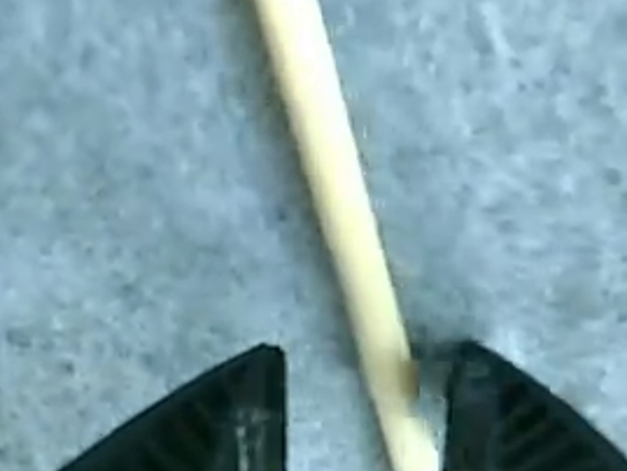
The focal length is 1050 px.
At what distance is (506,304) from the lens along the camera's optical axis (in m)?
0.117

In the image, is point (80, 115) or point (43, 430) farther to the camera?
point (43, 430)

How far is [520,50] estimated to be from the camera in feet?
0.327

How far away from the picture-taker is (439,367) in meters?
0.123

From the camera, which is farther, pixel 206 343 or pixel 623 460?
pixel 206 343

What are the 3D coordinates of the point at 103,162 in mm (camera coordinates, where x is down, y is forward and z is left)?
(-8, 114, 23)

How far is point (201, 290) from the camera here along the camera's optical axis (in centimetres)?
12.1

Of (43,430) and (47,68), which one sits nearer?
(47,68)

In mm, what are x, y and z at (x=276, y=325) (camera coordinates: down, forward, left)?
(10, 123, 4)

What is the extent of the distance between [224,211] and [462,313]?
0.095 feet

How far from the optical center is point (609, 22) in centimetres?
9.7

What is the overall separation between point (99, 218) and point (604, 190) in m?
0.055

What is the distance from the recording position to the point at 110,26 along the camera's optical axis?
0.105 metres

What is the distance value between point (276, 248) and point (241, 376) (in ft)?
0.047

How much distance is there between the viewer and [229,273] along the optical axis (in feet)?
0.392

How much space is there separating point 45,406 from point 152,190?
0.035m

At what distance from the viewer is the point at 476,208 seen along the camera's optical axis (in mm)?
110

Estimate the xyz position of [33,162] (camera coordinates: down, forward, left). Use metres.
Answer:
(-0.008, 0.115, 0.030)

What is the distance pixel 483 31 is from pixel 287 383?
1.98 inches

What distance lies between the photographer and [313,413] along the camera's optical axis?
129 mm

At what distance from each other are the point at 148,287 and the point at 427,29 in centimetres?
4.5
